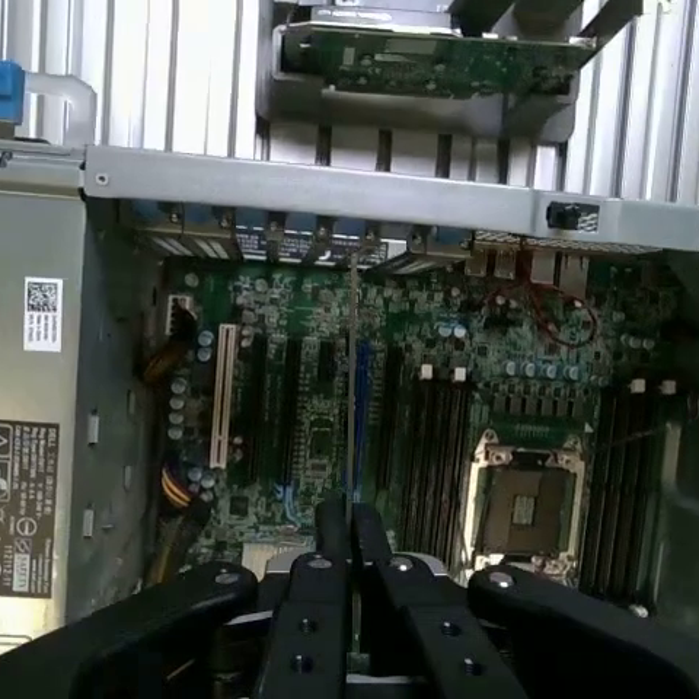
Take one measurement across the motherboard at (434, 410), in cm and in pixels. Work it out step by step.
Actual size ≈ 31.2 cm
Edge pixels: (164, 396), (646, 422)
Size in the image = √((646 − 164)² + (422 − 396)²) = 483 px
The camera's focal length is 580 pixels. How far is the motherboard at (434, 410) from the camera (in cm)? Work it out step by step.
Distance = focal length × actual size / size in the image = 580 × 31.2 / 483 = 37.5 cm
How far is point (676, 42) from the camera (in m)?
0.381
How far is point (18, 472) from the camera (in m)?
0.203
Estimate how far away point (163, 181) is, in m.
0.196
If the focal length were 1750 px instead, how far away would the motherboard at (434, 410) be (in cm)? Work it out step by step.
Distance = focal length × actual size / size in the image = 1750 × 31.2 / 483 = 113.0 cm
